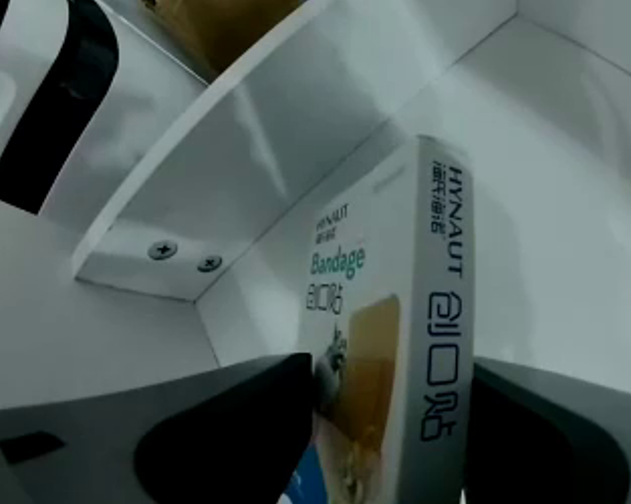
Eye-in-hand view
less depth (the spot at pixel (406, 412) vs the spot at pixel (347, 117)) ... spot at pixel (406, 412)
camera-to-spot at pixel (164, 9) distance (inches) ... 7
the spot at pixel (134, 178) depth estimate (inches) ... 5
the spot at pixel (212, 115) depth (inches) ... 5
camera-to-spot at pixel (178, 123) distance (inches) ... 5
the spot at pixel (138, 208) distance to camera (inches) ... 5
